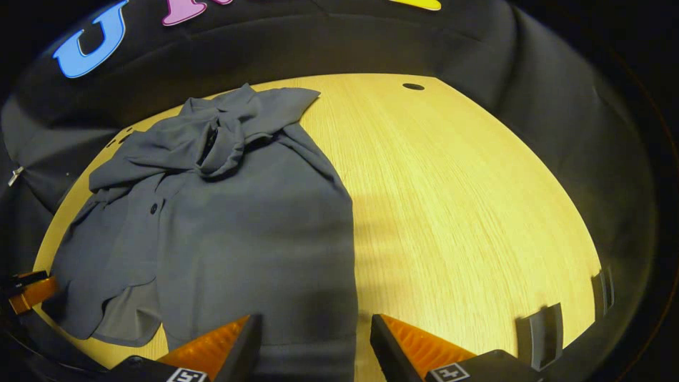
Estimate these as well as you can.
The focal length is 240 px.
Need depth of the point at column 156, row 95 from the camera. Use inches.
Approximately 19.2 inches
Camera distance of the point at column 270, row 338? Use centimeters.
Approximately 12.8 centimeters
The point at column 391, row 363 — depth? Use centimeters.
Approximately 8.1 centimeters
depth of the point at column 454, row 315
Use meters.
Approximately 0.143 meters
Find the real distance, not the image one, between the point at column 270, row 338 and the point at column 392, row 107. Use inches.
Approximately 17.5 inches
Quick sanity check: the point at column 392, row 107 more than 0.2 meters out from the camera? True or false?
True
